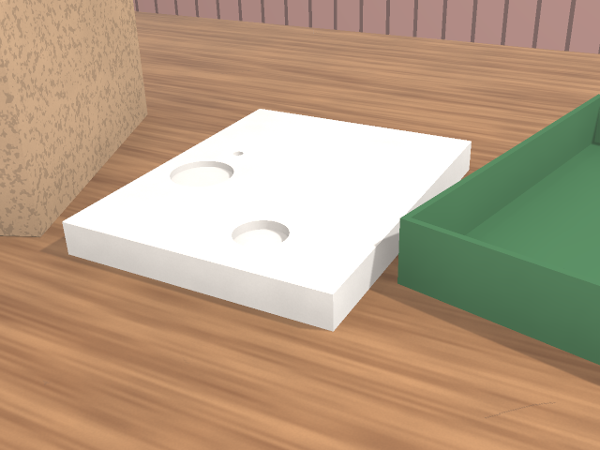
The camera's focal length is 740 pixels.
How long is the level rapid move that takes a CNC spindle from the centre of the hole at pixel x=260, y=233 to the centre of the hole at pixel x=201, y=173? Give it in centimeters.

about 7.9 centimetres

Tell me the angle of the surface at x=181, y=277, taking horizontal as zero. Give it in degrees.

about 90 deg

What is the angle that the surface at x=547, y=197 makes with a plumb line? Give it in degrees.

about 90 deg

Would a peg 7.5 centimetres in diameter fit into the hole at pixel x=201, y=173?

nope

